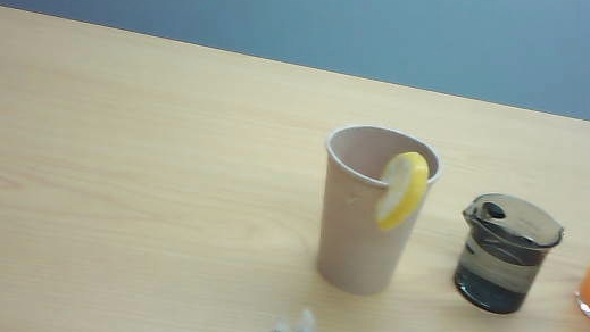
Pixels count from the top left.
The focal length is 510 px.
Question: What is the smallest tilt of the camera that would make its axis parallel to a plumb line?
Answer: Approximately 60°.

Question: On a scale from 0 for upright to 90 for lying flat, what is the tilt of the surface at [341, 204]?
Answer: Approximately 6°.

